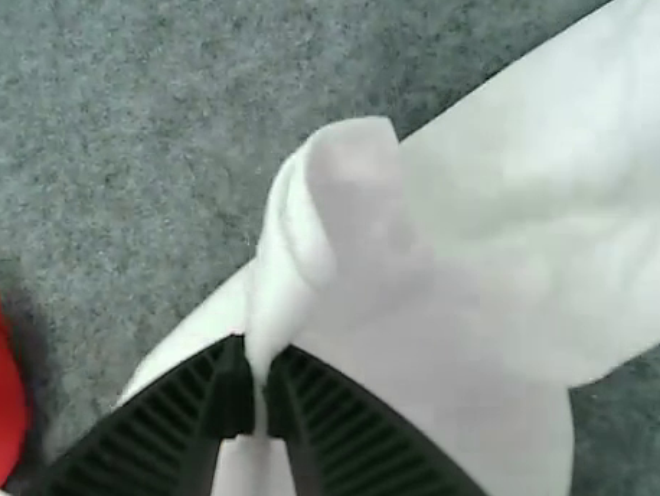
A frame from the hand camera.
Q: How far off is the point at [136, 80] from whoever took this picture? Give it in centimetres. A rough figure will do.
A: Depth: 26 centimetres.
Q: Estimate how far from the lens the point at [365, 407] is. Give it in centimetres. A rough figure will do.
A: The camera is 11 centimetres from the point at [365, 407].
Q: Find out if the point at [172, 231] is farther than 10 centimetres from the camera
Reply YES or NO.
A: YES
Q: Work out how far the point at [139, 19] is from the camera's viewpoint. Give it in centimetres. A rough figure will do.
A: Roughly 27 centimetres from the viewpoint.
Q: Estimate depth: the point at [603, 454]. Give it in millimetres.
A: About 202 millimetres from the camera.
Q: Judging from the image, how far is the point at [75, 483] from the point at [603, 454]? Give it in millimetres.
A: approx 166 millimetres
